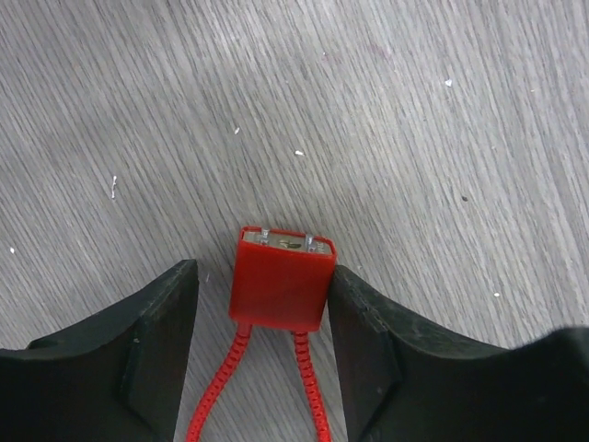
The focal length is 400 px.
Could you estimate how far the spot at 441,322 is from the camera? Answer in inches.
About 6.3 inches
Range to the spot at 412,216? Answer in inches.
About 5.9 inches
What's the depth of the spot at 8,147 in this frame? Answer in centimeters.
About 14.2 centimeters
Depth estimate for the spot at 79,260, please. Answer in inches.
About 6.0 inches
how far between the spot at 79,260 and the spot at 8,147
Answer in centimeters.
About 5.0 centimeters
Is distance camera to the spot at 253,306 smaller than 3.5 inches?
No
